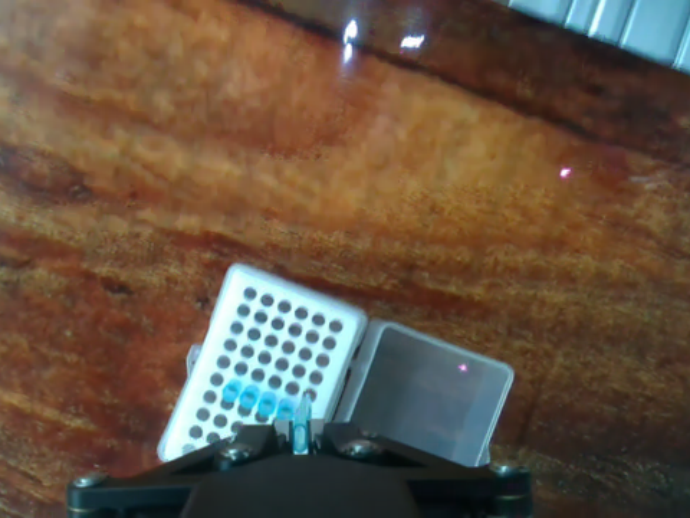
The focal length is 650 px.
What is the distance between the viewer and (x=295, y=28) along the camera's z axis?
17.04 inches

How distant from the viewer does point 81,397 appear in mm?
419

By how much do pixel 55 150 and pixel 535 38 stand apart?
328 millimetres

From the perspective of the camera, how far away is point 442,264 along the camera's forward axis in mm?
435

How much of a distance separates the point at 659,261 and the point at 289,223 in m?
0.25

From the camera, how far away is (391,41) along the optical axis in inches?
17.18

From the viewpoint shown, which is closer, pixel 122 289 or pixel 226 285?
pixel 226 285

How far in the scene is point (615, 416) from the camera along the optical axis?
43.9cm

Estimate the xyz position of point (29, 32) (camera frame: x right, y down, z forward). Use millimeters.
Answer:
(-210, -150, 422)

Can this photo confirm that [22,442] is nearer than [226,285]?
No

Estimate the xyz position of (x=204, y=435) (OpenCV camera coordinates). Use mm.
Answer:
(-80, 100, 368)

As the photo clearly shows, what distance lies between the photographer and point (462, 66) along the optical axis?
1.439 ft

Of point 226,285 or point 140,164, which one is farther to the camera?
point 140,164

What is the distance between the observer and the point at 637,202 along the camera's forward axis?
44.3cm

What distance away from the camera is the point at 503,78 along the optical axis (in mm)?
440

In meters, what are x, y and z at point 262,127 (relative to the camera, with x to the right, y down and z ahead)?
(-0.055, -0.088, 0.430)

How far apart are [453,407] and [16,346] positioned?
28.4 cm

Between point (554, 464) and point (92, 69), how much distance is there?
40.0cm

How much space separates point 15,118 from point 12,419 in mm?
197

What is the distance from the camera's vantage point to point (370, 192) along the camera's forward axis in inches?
17.05

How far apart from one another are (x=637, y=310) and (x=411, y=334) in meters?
0.16
